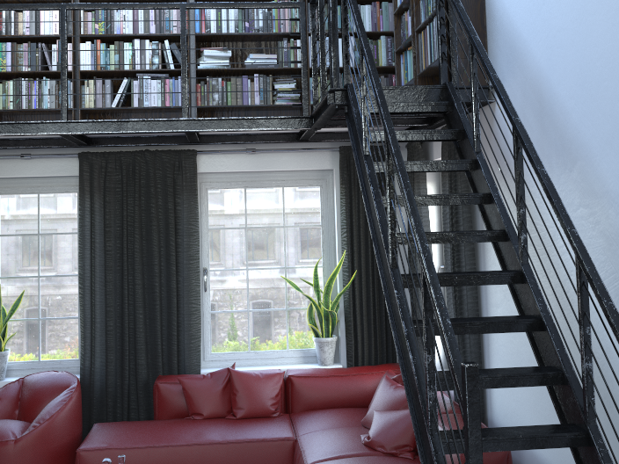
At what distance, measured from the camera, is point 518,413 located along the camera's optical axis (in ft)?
14.3

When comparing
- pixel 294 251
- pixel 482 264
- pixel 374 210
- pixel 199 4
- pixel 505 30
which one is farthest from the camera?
pixel 294 251

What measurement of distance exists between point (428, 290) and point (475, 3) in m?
2.40

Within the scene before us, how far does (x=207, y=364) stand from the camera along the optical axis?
6.49 meters

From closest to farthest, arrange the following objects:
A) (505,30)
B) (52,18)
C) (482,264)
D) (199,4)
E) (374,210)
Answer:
1. (374,210)
2. (505,30)
3. (482,264)
4. (199,4)
5. (52,18)

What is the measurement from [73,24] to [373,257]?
303 cm

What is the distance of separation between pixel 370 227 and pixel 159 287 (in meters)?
2.92

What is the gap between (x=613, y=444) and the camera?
3.28 meters

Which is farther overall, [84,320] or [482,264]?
[84,320]

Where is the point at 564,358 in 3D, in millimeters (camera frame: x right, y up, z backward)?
(957, -474, -3007)

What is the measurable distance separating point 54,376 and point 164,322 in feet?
2.98

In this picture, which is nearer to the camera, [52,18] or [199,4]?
[199,4]

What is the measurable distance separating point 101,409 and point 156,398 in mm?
544

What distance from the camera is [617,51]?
3018mm

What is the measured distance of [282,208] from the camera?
21.5ft

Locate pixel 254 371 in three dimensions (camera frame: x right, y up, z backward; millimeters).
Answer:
(-428, -1075, -6165)

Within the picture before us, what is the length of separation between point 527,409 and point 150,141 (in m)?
3.57

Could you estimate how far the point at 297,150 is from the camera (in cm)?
633

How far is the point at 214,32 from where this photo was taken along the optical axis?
19.9ft

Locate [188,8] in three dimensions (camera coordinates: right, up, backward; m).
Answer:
(-0.86, 1.58, -5.40)

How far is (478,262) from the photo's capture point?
4.89 meters

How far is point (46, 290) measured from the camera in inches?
251

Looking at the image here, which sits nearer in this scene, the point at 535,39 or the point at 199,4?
the point at 535,39
